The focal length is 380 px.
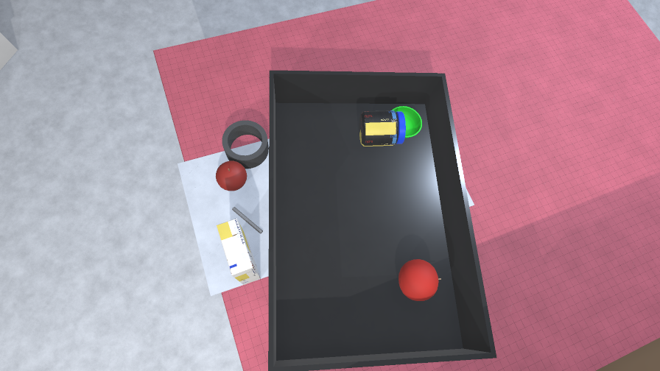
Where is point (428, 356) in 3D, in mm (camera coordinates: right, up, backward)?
(173, -300, -664)

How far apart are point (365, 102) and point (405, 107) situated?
0.327ft

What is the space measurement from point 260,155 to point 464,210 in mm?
448

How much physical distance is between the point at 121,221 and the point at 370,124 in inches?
44.44

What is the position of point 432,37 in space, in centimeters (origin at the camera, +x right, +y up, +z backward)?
(28.7, 41.3, -105.8)

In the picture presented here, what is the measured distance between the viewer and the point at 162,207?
1.494 metres

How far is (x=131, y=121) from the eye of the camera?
5.269 feet

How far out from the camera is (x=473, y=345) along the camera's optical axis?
29.03 inches

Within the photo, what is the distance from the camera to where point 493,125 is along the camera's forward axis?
97.8cm

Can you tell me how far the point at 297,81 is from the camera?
0.857 metres

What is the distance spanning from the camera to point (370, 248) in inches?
32.85

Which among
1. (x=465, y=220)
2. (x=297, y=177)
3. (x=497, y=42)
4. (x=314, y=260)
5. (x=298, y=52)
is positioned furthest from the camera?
(x=497, y=42)

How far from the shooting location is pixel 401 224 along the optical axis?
86.0 centimetres

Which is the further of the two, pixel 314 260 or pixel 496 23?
pixel 496 23

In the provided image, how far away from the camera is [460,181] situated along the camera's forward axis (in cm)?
78.4

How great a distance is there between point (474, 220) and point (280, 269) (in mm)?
459

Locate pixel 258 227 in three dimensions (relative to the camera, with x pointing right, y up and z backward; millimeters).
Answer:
(-155, -91, -828)

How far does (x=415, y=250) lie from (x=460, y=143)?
0.306 m

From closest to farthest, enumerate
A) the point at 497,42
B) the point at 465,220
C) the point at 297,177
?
the point at 465,220
the point at 297,177
the point at 497,42

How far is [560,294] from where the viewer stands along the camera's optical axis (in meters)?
0.844

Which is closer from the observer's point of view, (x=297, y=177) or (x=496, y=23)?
(x=297, y=177)

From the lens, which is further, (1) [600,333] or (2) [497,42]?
(2) [497,42]

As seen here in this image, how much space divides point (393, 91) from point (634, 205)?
66.2 centimetres
